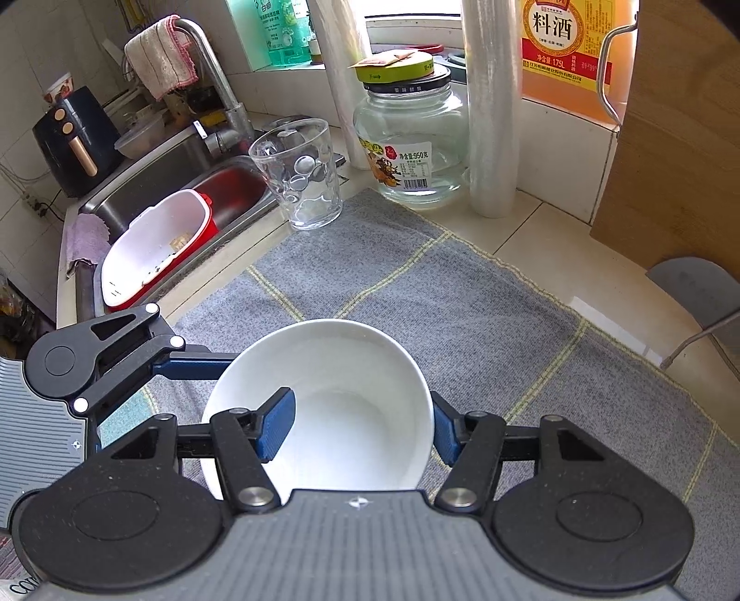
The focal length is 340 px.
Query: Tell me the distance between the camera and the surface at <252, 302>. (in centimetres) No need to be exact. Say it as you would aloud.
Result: Thirty-one centimetres.
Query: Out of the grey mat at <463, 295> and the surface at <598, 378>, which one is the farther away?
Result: The grey mat at <463, 295>.
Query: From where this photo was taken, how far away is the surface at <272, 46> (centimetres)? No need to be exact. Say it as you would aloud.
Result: Fifty centimetres.
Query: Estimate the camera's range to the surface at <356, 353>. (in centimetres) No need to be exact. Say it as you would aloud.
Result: Fifteen centimetres.
